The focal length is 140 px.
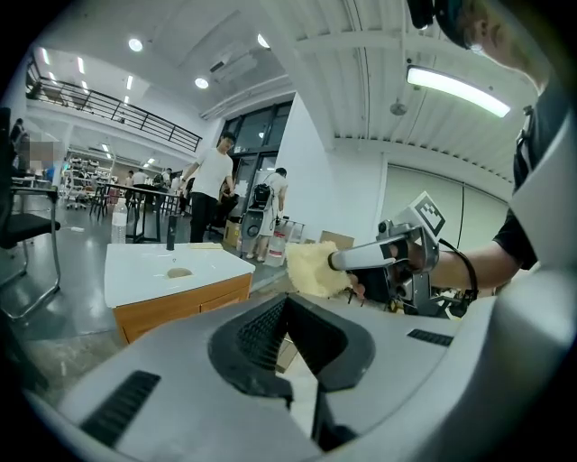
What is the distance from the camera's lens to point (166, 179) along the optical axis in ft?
12.075

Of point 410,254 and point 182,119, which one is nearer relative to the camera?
point 410,254

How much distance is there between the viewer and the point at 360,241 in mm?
2286

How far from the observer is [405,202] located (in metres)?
2.051

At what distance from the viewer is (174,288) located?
350 millimetres

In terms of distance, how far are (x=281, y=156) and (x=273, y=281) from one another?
2.771m

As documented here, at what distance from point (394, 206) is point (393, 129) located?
53.57 inches

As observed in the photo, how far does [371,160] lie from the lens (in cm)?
220.8

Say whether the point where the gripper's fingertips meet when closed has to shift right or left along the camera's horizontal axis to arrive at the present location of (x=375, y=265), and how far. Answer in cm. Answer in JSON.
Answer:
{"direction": "right", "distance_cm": 10.3}

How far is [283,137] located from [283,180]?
1826mm

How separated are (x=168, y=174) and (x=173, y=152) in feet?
4.429

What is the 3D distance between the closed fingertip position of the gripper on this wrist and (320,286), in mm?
65

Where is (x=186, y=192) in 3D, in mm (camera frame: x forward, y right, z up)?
(4576, -3969, 1359)

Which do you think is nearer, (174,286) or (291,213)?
(174,286)

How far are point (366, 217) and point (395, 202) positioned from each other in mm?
671

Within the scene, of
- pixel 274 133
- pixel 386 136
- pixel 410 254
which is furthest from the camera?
pixel 274 133

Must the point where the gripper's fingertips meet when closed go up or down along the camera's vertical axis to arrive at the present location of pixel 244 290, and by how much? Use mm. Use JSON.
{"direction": "down", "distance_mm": 275}

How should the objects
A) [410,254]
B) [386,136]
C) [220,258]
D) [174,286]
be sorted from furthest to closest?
[386,136] > [220,258] > [174,286] > [410,254]

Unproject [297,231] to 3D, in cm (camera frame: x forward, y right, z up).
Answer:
(248.1, 20.1, -7.9)

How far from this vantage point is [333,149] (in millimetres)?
2534

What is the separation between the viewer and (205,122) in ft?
15.491

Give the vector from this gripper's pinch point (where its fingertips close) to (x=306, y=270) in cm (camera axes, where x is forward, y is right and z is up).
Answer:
(4.9, 1.6, 0.1)

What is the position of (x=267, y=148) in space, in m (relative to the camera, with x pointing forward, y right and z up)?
(3.616, -0.570, 2.286)

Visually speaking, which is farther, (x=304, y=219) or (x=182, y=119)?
(x=182, y=119)

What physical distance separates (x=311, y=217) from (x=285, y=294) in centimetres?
264.6

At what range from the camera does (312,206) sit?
2.692 meters

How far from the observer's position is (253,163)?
391.1 cm
